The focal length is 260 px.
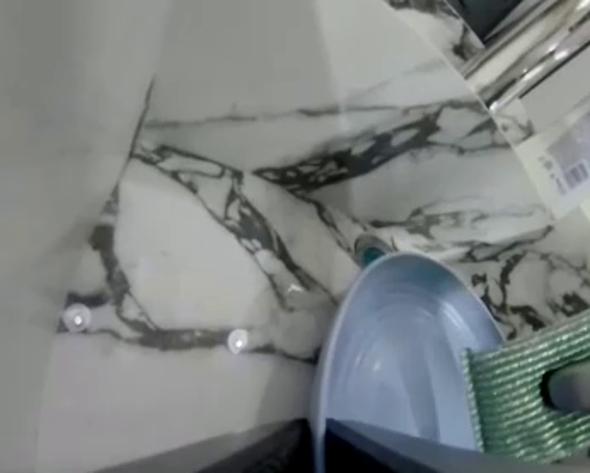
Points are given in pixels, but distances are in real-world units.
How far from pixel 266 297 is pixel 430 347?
0.122 m

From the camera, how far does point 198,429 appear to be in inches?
3.06

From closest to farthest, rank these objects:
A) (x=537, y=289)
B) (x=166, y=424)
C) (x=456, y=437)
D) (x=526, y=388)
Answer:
(x=166, y=424), (x=526, y=388), (x=456, y=437), (x=537, y=289)

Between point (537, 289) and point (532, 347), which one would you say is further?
point (537, 289)

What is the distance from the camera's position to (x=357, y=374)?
11.8cm

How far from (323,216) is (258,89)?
0.100 meters

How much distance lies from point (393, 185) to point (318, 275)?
0.096 metres

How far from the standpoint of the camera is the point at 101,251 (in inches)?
3.99

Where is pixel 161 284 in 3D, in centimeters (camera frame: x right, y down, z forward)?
(-6.1, 2.0, 10.8)

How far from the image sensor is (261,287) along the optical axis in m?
0.134

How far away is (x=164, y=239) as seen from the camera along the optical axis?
0.399ft

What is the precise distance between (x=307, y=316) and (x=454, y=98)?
159 mm

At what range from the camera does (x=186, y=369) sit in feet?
0.297

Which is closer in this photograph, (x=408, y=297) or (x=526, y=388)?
(x=526, y=388)

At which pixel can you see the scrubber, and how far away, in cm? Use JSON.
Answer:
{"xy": [537, 378], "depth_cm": 9.4}

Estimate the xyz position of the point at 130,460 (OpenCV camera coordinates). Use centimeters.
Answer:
(-6.1, 7.5, 6.0)

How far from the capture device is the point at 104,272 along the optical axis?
97mm

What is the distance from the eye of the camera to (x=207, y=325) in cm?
10.7
